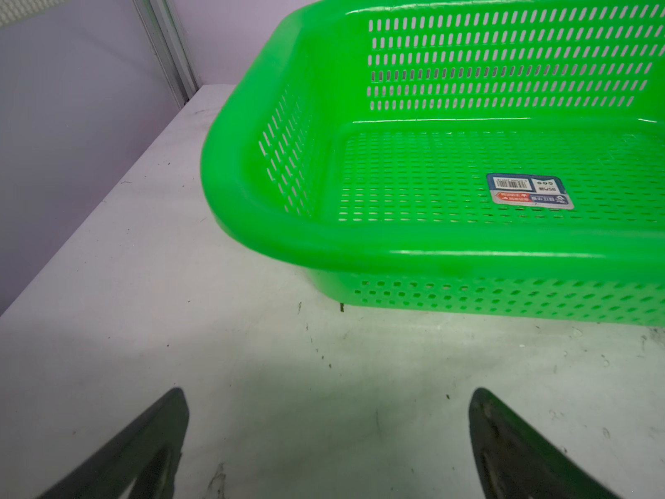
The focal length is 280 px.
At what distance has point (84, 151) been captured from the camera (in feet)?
0.902

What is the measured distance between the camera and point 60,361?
169 mm

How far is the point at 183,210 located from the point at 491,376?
24.9 cm

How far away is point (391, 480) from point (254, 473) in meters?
0.062

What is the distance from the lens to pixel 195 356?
0.165 meters

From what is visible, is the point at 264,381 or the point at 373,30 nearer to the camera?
the point at 264,381

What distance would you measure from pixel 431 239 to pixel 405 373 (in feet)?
0.321

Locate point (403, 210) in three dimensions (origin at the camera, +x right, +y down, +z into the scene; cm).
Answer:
(5.4, -2.8, 21.6)

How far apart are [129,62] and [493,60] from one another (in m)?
0.391

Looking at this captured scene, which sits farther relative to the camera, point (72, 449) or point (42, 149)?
point (42, 149)

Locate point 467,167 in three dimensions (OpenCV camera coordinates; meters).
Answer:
(0.115, -0.065, 0.238)

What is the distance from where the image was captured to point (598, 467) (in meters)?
0.122

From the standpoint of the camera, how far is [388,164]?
0.821 feet

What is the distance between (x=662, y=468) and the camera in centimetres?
12.1

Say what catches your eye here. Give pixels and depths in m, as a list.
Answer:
- green basket (232, 173): 0.107 m

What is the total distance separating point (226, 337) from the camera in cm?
17.0

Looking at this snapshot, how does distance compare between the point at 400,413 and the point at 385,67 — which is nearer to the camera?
the point at 400,413

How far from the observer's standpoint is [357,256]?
80mm
